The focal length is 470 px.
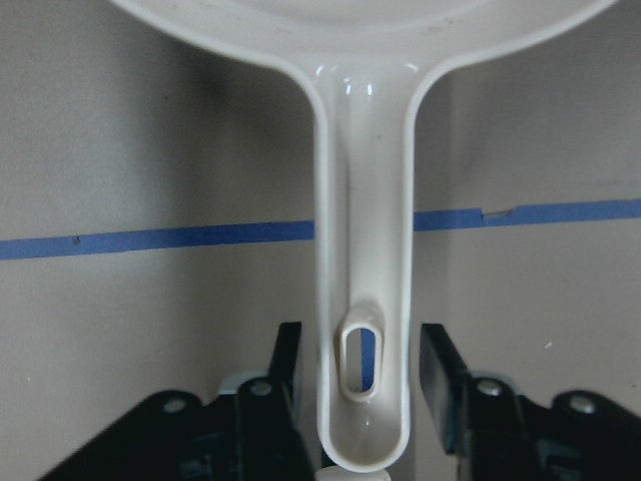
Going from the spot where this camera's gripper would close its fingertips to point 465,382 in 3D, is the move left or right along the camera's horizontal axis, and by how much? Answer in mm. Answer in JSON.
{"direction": "right", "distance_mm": 22}

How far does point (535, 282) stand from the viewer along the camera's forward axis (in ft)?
0.784

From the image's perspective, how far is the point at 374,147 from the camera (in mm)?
146

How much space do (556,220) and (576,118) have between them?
48 millimetres

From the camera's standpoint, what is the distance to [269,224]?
223mm

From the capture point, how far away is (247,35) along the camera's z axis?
0.587 feet

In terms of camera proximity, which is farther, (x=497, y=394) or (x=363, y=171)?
(x=363, y=171)

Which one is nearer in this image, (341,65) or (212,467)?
(212,467)

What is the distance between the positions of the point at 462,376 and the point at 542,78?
14.5 centimetres

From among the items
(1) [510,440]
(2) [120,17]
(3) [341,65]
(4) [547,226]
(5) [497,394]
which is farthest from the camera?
(4) [547,226]

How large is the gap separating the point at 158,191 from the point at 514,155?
0.163 meters

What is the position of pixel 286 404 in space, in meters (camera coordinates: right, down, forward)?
(-0.009, 0.037, 0.105)

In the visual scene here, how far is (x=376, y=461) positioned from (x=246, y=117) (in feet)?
0.472

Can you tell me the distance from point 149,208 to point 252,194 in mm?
49

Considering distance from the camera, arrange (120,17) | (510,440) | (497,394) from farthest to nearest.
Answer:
1. (120,17)
2. (497,394)
3. (510,440)

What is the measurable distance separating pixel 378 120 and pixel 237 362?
161 mm

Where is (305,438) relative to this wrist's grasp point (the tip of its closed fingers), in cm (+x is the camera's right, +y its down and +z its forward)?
(-2.5, 7.7, 11.3)

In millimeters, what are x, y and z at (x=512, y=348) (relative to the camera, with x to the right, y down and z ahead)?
(100, 59, 254)

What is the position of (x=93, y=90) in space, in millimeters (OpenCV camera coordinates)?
(-99, -62, 197)

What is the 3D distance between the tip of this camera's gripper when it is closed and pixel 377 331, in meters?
0.011

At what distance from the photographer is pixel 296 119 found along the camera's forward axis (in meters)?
0.204

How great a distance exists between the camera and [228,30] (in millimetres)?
180

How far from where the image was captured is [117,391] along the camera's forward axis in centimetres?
25.6

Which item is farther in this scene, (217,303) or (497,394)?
(217,303)

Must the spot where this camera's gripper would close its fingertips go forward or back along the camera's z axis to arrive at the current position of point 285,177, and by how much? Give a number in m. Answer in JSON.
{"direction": "forward", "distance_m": 0.055}

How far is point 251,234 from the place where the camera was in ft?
0.735

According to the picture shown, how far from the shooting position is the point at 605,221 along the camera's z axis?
0.747 ft
